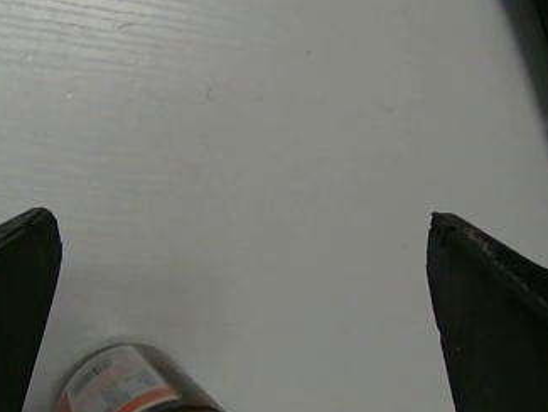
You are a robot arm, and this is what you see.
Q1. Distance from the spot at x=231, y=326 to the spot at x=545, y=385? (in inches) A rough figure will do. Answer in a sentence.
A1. Measured in 3D, the distance from the spot at x=545, y=385 to the spot at x=231, y=326 is 10 inches.

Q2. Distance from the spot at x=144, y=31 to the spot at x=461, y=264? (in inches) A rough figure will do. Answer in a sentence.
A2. Measured in 3D, the distance from the spot at x=461, y=264 to the spot at x=144, y=31 is 8 inches.

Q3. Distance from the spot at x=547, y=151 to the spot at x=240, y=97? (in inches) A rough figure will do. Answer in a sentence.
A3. Measured in 3D, the distance from the spot at x=240, y=97 to the spot at x=547, y=151 is 9 inches.

